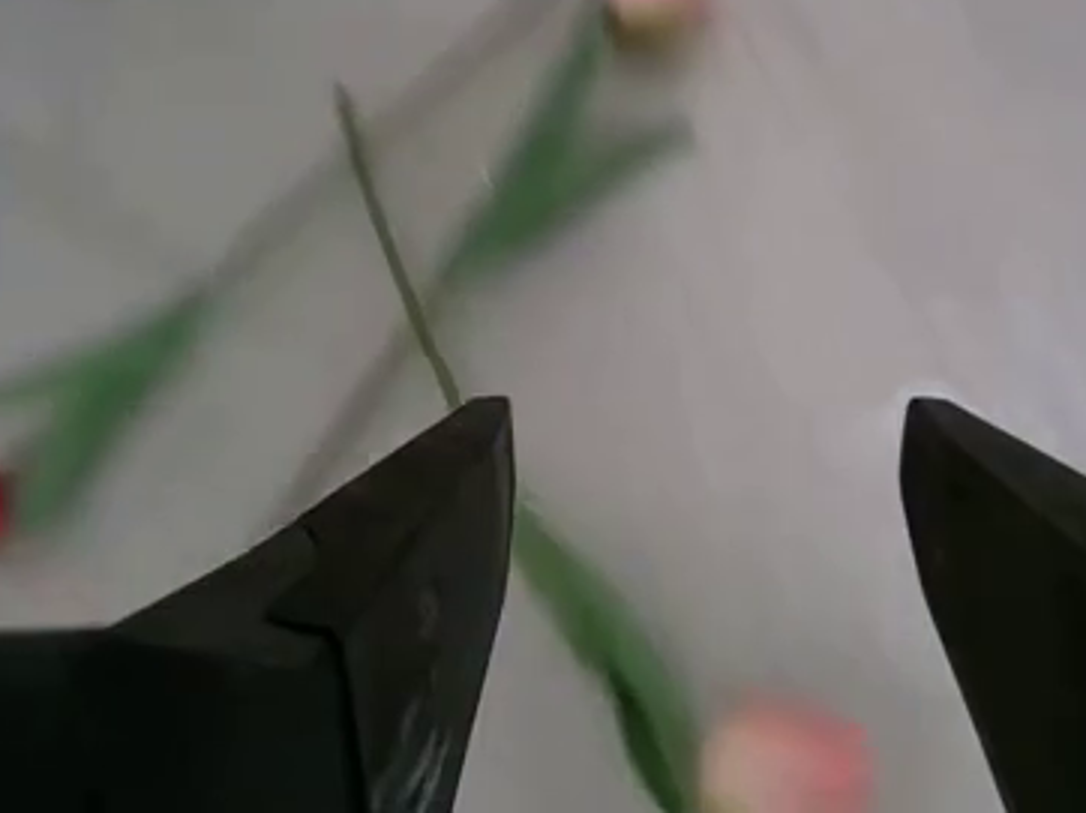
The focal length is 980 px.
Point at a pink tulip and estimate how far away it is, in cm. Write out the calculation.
Position in the image: (781, 760)
Edges: (700, 757), (871, 757)
Apparent size = 871 − 700 = 171 px
Physical size ≈ 4.3 cm
Distance from the camera = focal length × physical size ÷ apparent size = 980 × 4.3 ÷ 171 = 24.6 cm
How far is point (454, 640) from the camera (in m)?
0.081
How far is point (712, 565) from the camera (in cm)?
29.8
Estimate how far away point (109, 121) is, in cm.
41.9
